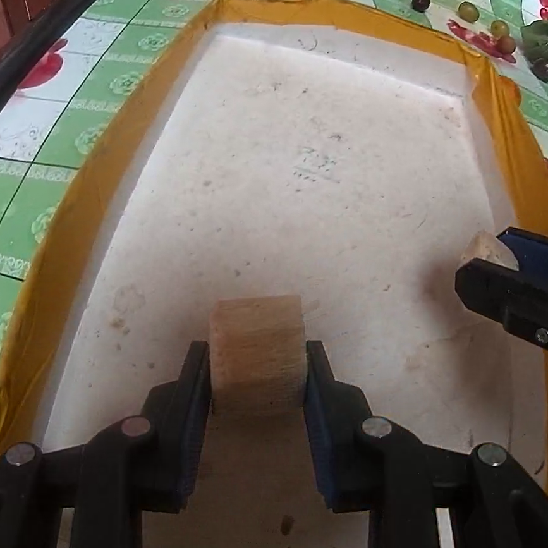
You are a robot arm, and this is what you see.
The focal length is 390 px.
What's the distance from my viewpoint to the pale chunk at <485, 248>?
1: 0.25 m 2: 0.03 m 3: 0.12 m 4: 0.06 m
3: 0.12 m
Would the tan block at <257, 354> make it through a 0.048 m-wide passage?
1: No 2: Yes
2: Yes
